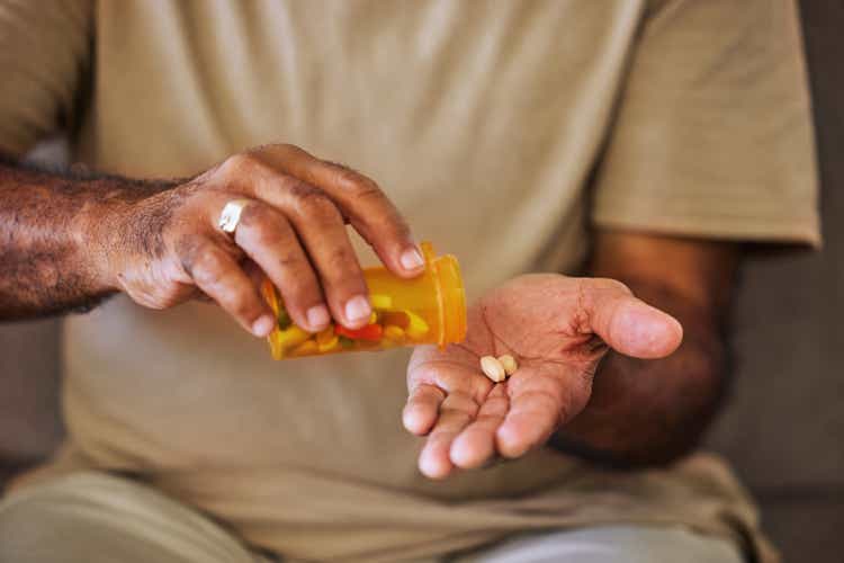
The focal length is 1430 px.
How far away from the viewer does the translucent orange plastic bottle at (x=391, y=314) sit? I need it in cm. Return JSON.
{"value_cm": 54.5}
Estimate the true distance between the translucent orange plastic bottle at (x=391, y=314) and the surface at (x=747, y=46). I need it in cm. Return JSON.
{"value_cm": 32.0}
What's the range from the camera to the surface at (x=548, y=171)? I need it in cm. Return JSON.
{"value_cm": 75.0}
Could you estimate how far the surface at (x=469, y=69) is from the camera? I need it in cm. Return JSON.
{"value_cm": 73.5}
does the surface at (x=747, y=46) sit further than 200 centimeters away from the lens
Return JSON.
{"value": false}
